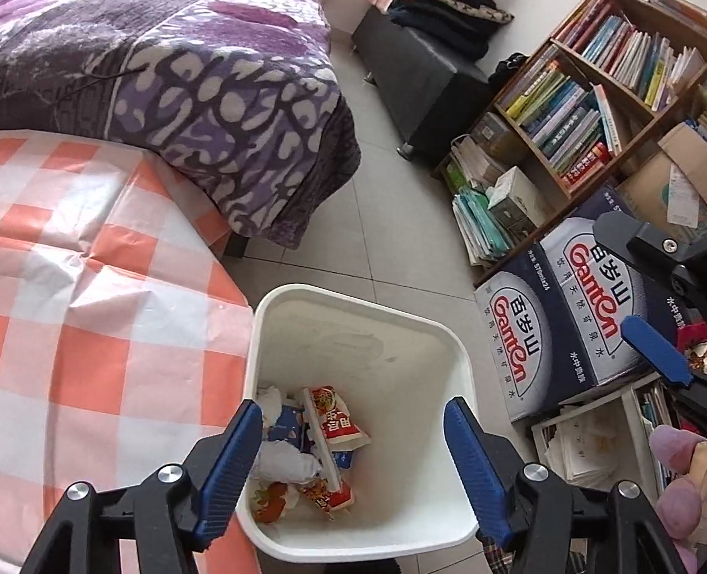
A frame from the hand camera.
Between point (366, 528) and point (346, 239), the one closer to the camera is point (366, 528).
The depth of point (377, 375) is 42 cm.
Point (502, 258) and point (430, 147) sit about 50 cm from each other.
From where the picture was taken, point (177, 355) is about 22 cm away.
The real-world distance between point (416, 255) and point (177, 355) is approximately 71 cm.
